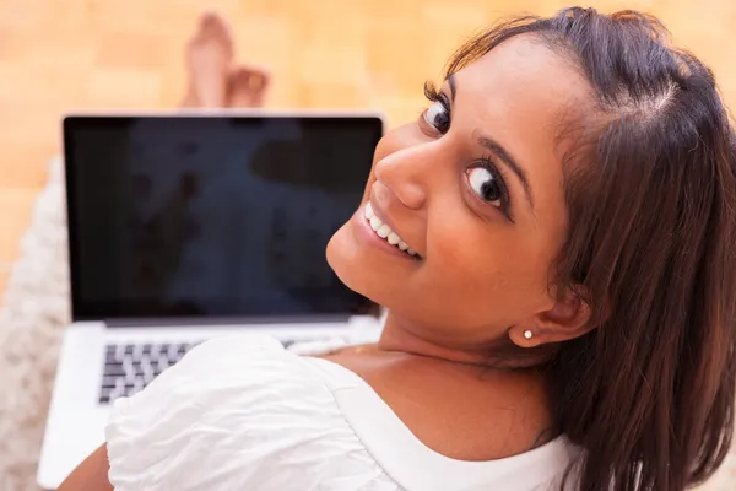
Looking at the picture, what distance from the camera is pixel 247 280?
4.14 feet

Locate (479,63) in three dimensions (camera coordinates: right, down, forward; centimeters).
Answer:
(9, -14, 70)

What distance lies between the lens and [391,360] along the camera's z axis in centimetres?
74

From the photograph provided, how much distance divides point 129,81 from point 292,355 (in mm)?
1565

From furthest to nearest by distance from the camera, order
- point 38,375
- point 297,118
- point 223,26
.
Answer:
point 223,26 > point 38,375 > point 297,118

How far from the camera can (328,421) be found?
2.10 ft

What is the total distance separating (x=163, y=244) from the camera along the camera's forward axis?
1.23 m

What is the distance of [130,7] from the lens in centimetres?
229

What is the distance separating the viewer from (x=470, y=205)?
0.65m

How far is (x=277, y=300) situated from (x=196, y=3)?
4.29 ft

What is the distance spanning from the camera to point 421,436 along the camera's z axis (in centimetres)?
66

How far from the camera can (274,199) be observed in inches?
48.7

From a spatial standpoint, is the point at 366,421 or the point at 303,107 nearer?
the point at 366,421

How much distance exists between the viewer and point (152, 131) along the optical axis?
118 cm

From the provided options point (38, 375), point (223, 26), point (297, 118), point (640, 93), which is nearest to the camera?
point (640, 93)

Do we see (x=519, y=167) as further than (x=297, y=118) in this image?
No

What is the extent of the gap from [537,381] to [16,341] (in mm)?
1056

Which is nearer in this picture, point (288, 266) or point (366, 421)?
point (366, 421)

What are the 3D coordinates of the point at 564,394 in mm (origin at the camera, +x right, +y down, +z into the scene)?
(158, 119, 724)

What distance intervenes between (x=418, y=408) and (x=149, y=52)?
1.71 metres

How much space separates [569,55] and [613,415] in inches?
10.9

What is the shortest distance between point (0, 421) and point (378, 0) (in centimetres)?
151

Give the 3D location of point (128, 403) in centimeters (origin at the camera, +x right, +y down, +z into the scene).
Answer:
(-19, 12, 71)
